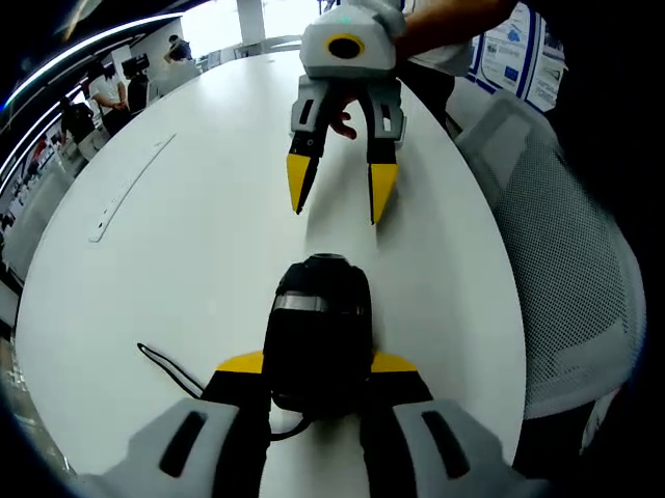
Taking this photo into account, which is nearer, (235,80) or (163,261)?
(163,261)

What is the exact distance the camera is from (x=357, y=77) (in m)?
0.144

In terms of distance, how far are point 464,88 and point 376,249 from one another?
2574 mm

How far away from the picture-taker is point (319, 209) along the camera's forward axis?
0.728 ft

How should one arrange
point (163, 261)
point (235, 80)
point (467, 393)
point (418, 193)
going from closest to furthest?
point (467, 393), point (163, 261), point (418, 193), point (235, 80)

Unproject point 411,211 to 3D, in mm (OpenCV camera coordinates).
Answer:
(93, -44, 221)

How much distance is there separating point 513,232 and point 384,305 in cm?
25.2

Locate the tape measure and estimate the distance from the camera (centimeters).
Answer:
(317, 332), 7.7 centimeters

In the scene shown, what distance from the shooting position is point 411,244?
19.9 cm

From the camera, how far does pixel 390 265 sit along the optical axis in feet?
0.616

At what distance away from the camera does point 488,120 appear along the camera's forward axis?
10.09 inches

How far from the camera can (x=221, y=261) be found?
0.190 meters

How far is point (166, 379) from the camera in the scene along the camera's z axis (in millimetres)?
128

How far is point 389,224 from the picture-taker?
0.694ft

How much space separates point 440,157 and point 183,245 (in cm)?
36.7

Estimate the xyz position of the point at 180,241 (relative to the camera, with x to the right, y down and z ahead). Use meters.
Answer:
(-0.159, -0.011, 0.203)

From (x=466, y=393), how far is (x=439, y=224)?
17.1 centimetres

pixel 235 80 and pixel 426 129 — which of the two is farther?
pixel 235 80
